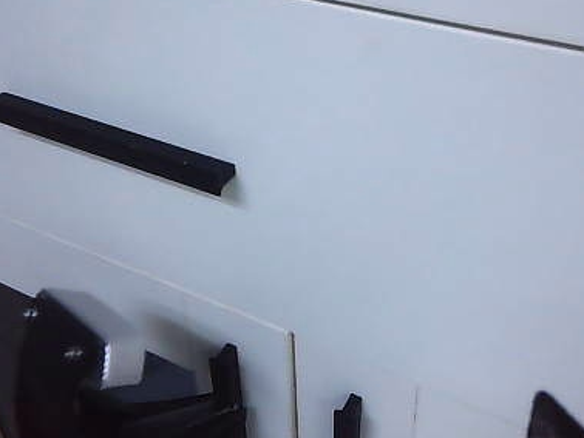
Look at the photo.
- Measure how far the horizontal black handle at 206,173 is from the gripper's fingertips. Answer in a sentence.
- It measures 22.6 cm.
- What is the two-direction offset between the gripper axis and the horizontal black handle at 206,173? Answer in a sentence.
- Shift 4.5 cm left and 10.1 cm down.
